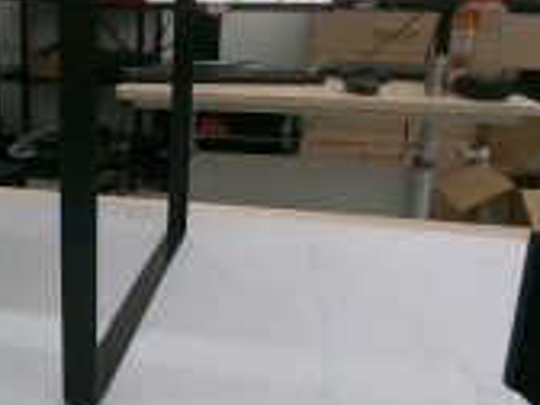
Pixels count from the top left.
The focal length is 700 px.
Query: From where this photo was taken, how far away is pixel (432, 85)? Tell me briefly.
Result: The z-distance from the camera to pixel (432, 85) is 1.4 m.
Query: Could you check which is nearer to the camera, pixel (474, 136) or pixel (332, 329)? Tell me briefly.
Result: The nearer to the camera, of pixel (474, 136) and pixel (332, 329), is pixel (332, 329).
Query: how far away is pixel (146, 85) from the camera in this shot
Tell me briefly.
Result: Pixel (146, 85) lies at roughly 1.4 m from the camera.
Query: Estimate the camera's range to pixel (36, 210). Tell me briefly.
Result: The z-distance from the camera to pixel (36, 210) is 0.4 m.
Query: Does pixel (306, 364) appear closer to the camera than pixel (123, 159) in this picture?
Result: Yes
